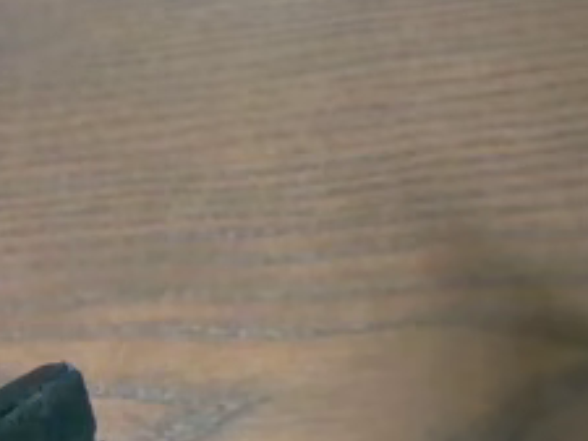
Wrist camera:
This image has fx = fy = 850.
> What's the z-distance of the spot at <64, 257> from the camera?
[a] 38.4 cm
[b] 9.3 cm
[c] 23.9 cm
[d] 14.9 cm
c
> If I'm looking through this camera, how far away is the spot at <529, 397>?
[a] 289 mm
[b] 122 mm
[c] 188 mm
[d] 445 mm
c
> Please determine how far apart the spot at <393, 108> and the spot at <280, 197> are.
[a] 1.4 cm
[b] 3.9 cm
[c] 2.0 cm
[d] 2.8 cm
b
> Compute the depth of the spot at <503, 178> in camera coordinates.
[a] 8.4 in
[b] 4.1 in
a
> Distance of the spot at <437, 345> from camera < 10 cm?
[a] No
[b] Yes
a
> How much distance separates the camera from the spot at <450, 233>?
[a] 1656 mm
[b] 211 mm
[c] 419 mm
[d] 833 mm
b
